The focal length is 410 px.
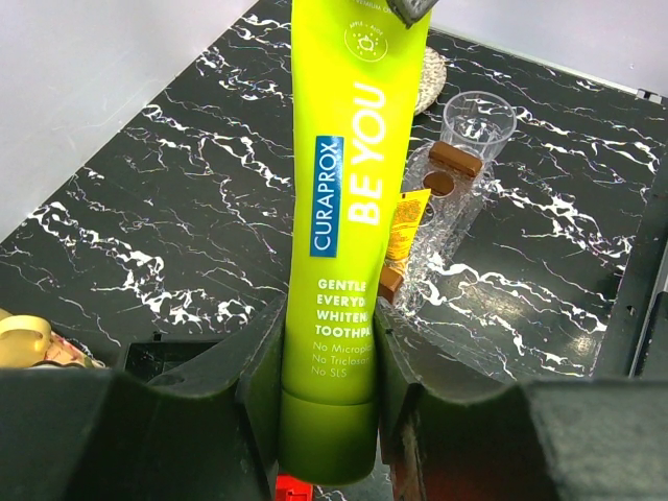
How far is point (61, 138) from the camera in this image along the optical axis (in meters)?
0.542

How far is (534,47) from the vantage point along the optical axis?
660 millimetres

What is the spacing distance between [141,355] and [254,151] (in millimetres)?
316

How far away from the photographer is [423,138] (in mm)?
580

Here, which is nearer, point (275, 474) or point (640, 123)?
point (275, 474)

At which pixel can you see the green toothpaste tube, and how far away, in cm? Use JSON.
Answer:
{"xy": [350, 209], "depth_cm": 10.6}

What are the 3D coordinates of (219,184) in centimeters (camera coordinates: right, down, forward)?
(-15.9, -9.6, 56.0)

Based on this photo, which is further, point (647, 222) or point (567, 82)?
point (567, 82)

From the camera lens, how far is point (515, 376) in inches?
16.93

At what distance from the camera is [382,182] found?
10.9cm

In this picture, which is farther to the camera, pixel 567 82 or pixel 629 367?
pixel 567 82

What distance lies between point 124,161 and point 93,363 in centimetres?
29.7

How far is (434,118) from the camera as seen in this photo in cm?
59.6

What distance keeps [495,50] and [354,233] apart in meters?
0.690

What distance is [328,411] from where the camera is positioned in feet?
0.340

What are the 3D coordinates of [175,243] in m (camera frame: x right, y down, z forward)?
(-0.205, -0.014, 0.521)

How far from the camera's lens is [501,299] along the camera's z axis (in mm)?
469

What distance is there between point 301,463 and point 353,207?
0.224ft
